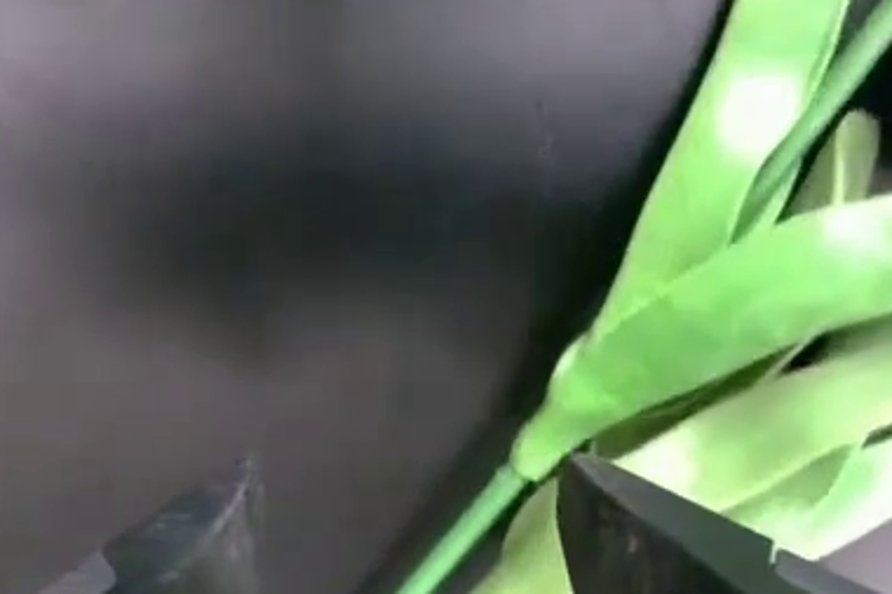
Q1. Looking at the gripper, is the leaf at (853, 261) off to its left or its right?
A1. Hmm, right.

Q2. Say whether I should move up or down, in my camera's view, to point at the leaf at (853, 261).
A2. Move the hand up.

